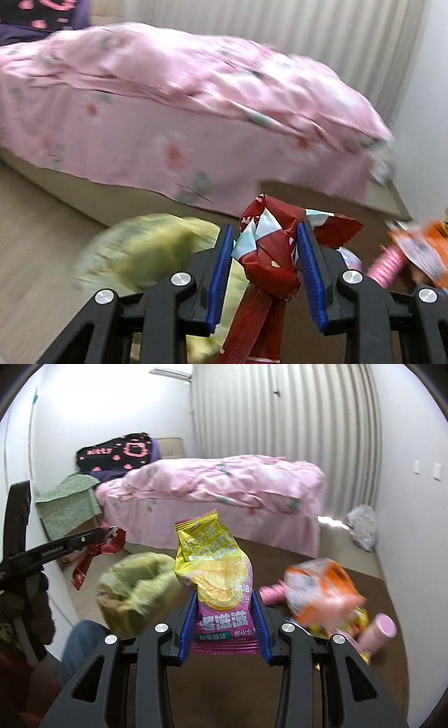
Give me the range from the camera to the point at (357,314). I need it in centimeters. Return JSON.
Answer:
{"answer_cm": 5.8}
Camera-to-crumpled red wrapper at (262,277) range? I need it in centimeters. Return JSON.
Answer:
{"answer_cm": 10.4}
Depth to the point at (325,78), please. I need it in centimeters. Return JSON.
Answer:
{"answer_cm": 52.8}
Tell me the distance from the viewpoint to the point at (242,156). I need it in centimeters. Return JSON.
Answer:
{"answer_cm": 59.4}
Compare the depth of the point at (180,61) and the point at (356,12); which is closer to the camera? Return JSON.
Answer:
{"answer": "point at (180,61)"}
